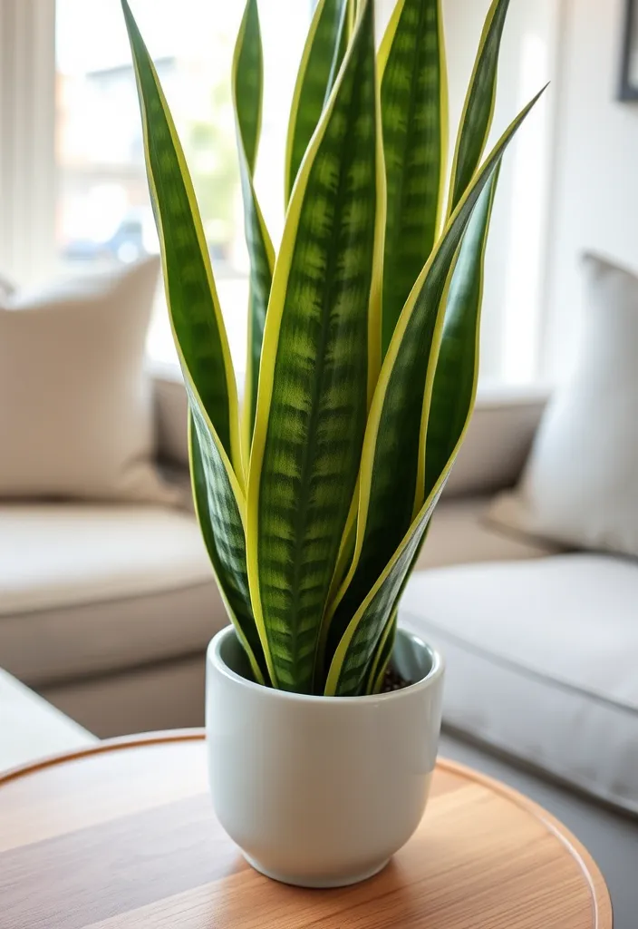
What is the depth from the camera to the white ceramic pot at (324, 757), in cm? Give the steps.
Edges: (396, 631), (394, 854)
Actual span parallel to the image plane ≈ 13.9 cm
Apparent span = sqrt((396 - 394)^2 + (854 - 631)^2) = 223 px
Focal length ≈ 1040 px
Depth = focal length * actual span / apparent span = 1040 * 13.9 / 223 = 64.8 cm
